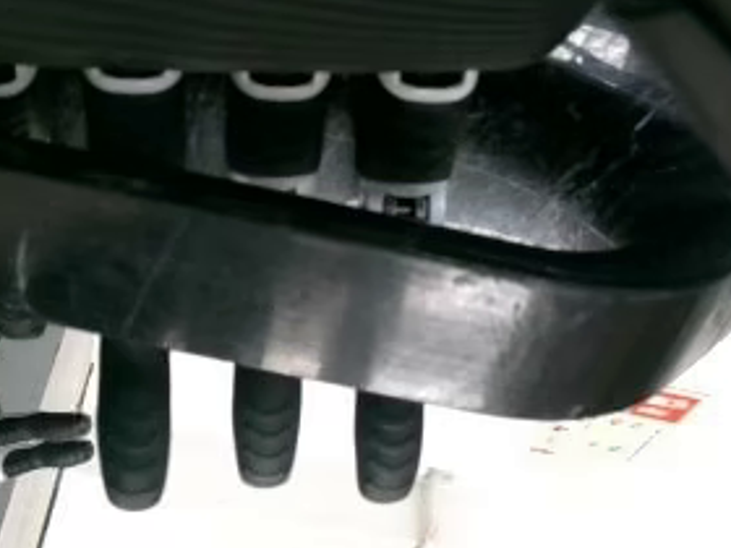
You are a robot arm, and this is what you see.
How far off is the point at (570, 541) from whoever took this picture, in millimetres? approximately 991 millimetres
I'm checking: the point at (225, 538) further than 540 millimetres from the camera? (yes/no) yes
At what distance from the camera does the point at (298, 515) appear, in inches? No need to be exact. approximately 36 inches
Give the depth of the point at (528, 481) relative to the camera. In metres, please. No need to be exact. approximately 0.95 metres
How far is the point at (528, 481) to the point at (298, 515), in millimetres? approximately 221 millimetres
